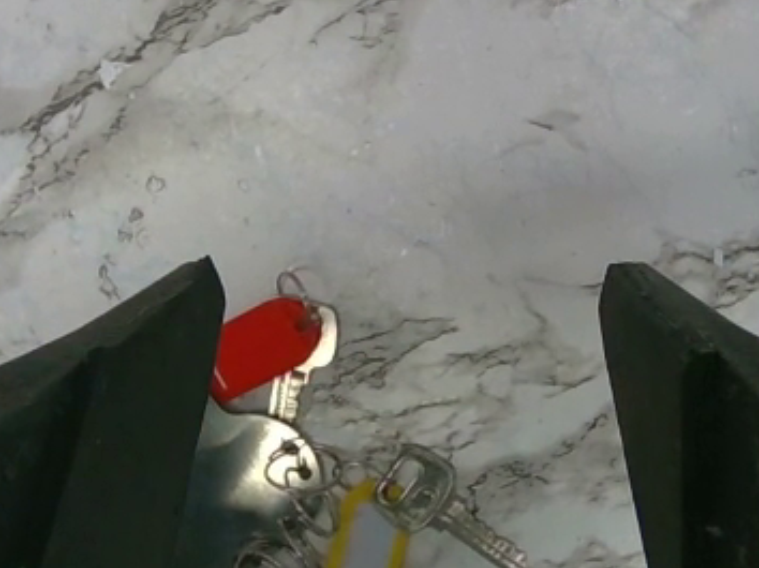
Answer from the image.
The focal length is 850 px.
Query: Please report the distance between the fingertips and the red key at x=264, y=341. Measure in inches. Roughly is fine. Digits only.
Result: 5
